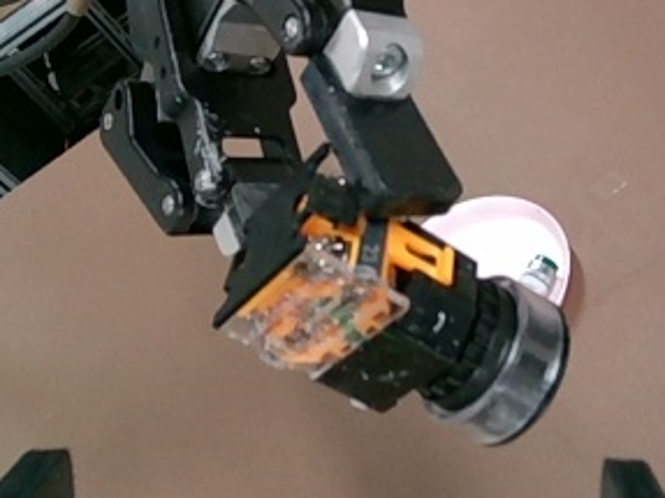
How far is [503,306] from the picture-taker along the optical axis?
0.252m

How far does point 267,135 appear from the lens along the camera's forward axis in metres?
0.308

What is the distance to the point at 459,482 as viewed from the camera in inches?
28.10

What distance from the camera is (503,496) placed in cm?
68.8

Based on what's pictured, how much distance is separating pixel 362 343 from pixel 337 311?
0.013 m

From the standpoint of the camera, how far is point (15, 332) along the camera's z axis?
113.5cm

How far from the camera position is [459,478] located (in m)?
0.716

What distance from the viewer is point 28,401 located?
1042 mm

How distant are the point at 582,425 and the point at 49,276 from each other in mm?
736

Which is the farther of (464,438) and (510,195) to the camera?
(510,195)

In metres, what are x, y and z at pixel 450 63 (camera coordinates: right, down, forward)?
(0.138, -0.216, 1.021)

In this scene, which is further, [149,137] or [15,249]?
[15,249]

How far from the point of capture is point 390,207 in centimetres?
23.6

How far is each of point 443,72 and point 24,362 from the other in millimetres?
592

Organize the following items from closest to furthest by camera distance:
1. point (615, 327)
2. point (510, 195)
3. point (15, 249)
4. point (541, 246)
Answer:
1. point (615, 327)
2. point (541, 246)
3. point (510, 195)
4. point (15, 249)

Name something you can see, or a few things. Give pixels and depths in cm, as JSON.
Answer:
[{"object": "switch", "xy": [388, 316], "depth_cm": 23.8}]

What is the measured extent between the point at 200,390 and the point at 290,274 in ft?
2.303

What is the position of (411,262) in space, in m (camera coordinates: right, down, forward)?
(0.021, 0.003, 0.240)
